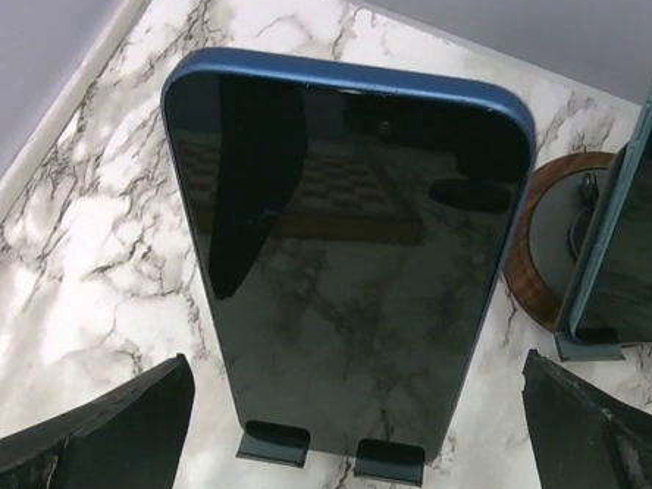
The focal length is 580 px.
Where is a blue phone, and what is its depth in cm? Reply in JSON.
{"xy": [354, 193], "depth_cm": 11.6}
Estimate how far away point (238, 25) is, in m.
0.302
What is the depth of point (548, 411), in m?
0.128
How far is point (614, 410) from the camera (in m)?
0.106
